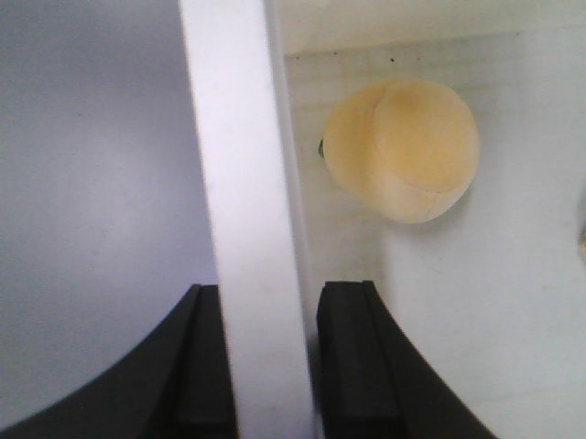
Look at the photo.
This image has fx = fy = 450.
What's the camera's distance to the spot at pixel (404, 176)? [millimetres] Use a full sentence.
The spot at pixel (404, 176) is at a depth of 232 millimetres.

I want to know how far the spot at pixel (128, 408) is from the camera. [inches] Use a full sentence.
In camera coordinates, the spot at pixel (128, 408) has a depth of 2.6 inches.

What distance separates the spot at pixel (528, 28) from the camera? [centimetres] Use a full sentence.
Along the camera's viewing axis, the spot at pixel (528, 28) is 31.1 centimetres out.

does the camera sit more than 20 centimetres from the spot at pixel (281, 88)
no

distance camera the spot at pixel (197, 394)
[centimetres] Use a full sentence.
The spot at pixel (197, 394) appears at a camera distance of 7.8 centimetres.

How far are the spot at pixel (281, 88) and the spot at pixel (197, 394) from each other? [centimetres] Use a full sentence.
As the crow flies, the spot at pixel (281, 88) to the spot at pixel (197, 394) is 5.6 centimetres.

